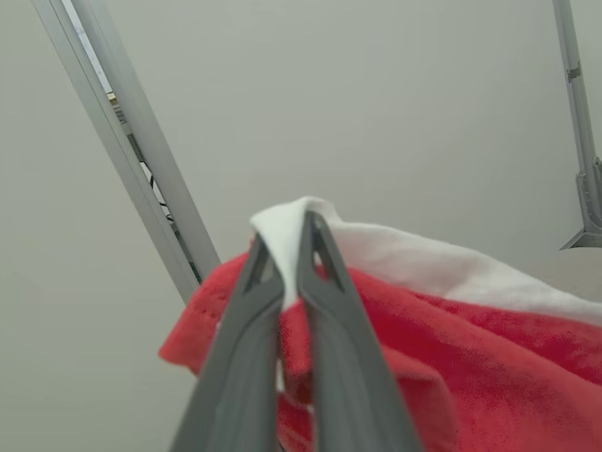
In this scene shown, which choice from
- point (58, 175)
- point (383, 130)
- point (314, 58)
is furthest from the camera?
point (383, 130)

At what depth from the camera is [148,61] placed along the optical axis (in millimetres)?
501

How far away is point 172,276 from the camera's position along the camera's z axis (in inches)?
23.14

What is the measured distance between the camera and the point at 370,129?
0.678m

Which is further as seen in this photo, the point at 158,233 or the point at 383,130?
the point at 383,130

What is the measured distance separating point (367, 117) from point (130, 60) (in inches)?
13.81

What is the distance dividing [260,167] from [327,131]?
0.121 metres

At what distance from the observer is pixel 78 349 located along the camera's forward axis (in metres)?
0.582

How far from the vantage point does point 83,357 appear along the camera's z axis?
23.08 inches

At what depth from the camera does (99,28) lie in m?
0.474

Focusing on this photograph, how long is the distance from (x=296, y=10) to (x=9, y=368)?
23.34 inches

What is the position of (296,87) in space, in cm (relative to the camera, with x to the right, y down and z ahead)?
(-0.6, -19.6, 60.2)

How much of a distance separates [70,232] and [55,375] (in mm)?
190

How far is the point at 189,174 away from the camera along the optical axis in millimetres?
548

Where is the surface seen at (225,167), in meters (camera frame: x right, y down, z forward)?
(-0.098, -0.077, 0.570)

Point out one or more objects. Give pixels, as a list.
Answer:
- garment (538, 387)

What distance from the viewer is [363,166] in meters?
0.682

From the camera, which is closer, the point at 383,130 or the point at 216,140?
the point at 216,140
